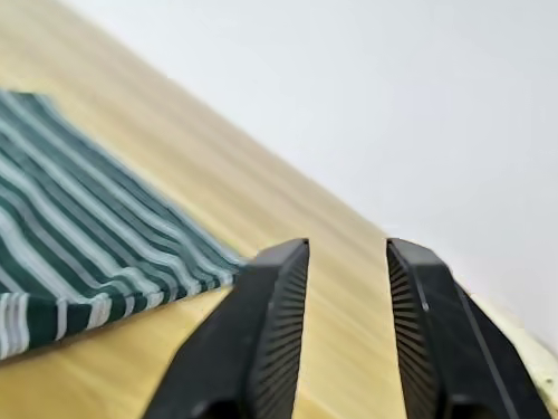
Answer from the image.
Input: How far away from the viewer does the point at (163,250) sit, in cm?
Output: 26.7 cm
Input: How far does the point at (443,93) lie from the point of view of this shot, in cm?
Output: 55.6 cm
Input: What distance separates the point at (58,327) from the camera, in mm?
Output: 174 mm
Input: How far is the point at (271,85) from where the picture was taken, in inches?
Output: 24.3 in
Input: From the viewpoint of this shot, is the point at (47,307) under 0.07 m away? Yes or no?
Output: No
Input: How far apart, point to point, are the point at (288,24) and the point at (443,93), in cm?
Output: 28.5 cm
